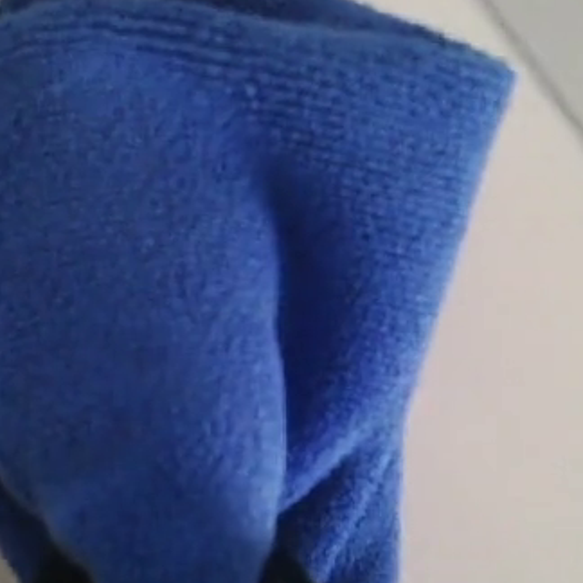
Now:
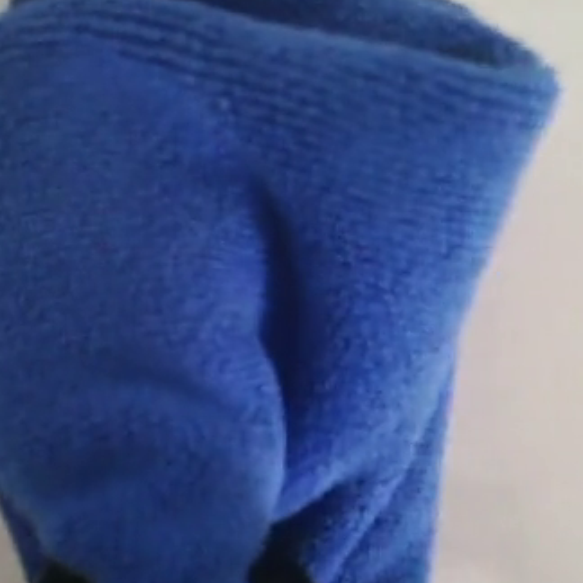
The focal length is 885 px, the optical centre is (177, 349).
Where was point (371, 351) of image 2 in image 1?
moved
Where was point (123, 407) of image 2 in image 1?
moved
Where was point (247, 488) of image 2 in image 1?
moved
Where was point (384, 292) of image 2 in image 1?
moved
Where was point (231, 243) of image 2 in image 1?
moved
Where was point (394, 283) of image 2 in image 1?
moved
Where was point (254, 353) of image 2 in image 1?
moved
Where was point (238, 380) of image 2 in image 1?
moved
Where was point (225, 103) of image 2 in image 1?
moved
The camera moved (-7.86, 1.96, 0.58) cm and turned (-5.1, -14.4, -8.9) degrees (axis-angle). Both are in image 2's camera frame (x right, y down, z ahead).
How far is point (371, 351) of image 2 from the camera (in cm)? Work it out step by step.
Same point in image 1: it moved, so can't triangulate
Depth by eye ≈ 9.8 cm
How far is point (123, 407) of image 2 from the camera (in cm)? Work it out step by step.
Same point in image 1: it moved, so can't triangulate
Depth by eye ≈ 8.9 cm
